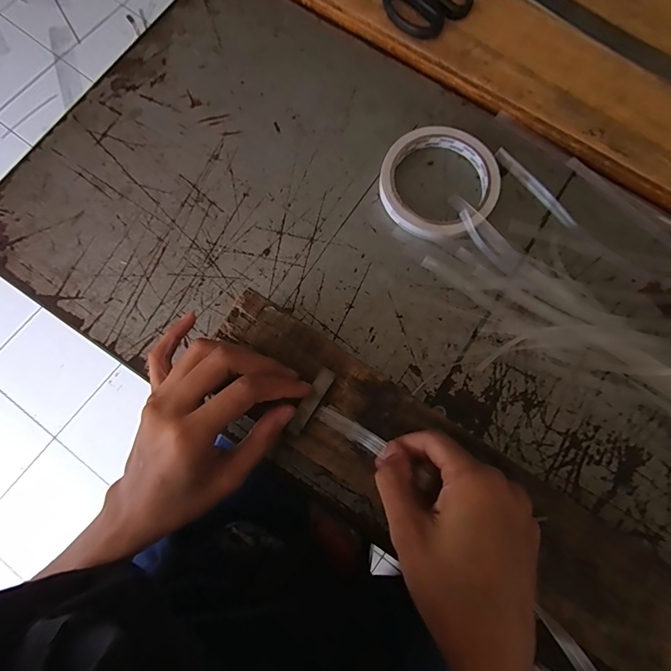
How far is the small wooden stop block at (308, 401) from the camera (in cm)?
25.0
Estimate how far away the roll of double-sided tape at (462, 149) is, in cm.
33.4
